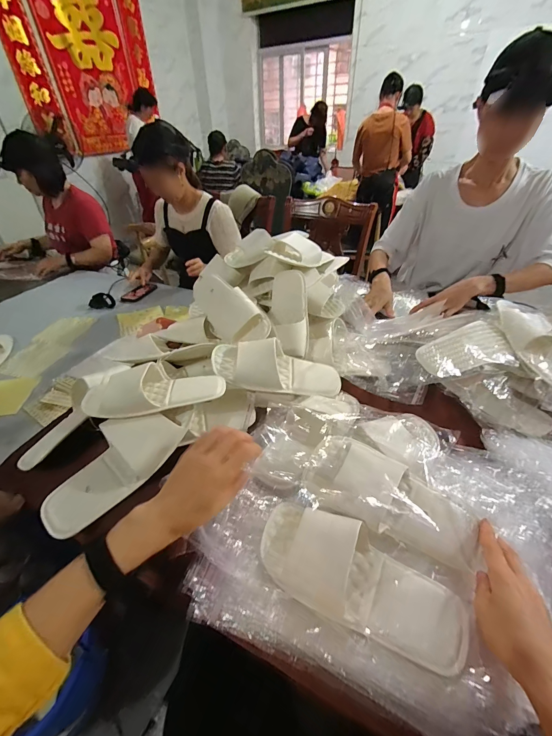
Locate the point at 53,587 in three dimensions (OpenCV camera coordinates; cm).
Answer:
(-21.6, 21.3, 30.3)

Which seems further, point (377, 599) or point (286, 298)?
point (286, 298)

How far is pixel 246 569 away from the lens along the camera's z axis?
37.6 centimetres

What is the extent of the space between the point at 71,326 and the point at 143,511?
39.09 inches

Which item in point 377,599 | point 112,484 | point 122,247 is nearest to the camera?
point 377,599

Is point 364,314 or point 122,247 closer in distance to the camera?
point 364,314

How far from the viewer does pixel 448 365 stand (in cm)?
56.5

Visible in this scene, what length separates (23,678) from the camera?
260mm

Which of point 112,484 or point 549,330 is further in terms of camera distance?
point 549,330

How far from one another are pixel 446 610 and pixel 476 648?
3.6 centimetres

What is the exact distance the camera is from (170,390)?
536 millimetres

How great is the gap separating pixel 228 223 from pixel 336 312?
78.0cm

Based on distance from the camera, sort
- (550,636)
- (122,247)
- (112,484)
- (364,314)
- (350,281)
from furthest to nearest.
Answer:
(122,247) > (350,281) > (364,314) > (112,484) > (550,636)

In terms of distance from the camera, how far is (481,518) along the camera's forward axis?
0.40m

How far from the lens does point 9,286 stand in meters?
1.38

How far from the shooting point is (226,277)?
75.4cm

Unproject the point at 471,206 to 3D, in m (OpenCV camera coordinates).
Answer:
(0.591, -0.490, 0.955)

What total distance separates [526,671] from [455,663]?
0.06m

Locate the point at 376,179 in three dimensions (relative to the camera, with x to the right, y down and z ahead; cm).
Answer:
(78.2, -146.3, 244.7)

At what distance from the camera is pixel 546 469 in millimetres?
464

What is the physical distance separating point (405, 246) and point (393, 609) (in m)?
1.07

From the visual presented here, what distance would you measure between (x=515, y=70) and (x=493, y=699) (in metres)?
1.15

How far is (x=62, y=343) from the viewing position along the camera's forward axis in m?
1.02
